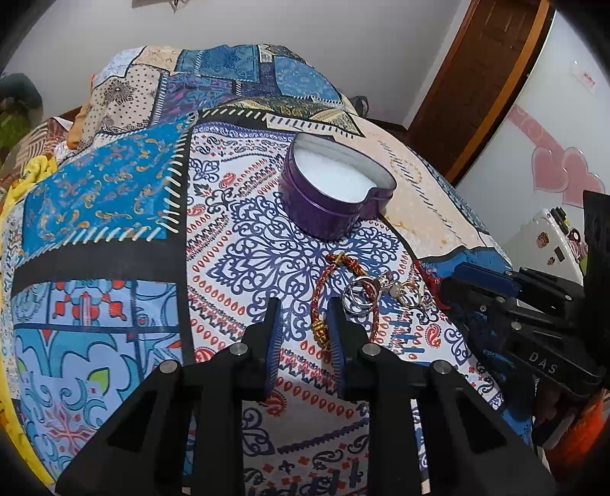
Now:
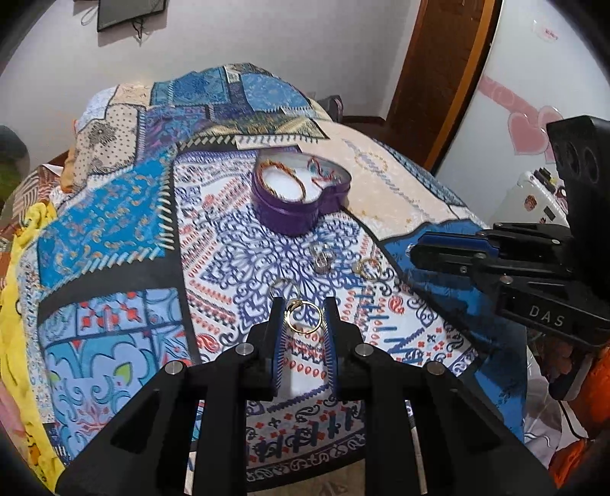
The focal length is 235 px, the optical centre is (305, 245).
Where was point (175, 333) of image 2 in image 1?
[168, 342]
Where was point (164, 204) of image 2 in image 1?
[173, 175]
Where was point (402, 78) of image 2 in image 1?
[431, 91]
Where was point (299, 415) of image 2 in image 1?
[317, 461]
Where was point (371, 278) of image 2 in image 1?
[408, 303]
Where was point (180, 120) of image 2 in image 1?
[205, 90]
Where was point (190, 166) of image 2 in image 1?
[211, 136]
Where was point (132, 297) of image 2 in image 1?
[118, 286]
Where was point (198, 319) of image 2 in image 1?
[199, 327]
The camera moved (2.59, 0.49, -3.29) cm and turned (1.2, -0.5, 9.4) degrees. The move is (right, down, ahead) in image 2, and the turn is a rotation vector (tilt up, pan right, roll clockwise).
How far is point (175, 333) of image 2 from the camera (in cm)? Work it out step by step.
Match in image 1: (168, 342)
Lens distortion: too large to triangulate
Depth ≈ 13.2 cm
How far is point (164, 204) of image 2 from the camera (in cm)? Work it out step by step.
Match in image 1: (173, 175)
Lens distortion: too large to triangulate
Depth ≈ 20.6 cm
